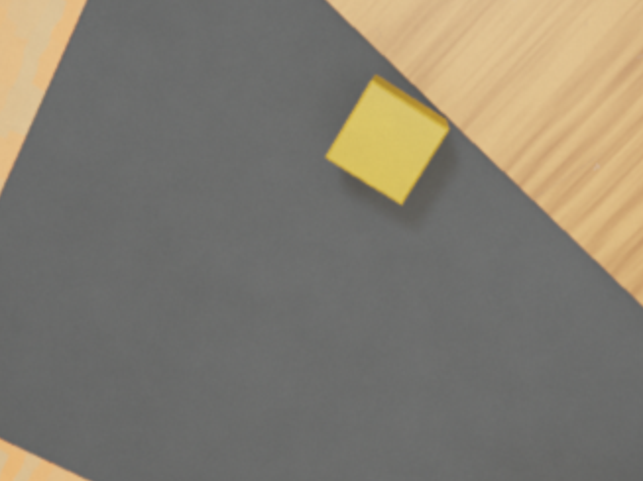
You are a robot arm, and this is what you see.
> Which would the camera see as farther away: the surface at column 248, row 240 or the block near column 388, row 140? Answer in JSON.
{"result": "surface at column 248, row 240"}
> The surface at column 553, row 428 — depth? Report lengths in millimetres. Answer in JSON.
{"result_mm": 476}
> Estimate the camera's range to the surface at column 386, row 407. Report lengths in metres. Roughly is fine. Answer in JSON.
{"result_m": 0.48}
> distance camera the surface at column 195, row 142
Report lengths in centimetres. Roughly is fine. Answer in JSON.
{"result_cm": 46}
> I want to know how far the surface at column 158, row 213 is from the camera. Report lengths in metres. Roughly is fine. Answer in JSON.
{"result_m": 0.47}
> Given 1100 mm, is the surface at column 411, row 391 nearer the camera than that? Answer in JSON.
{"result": true}
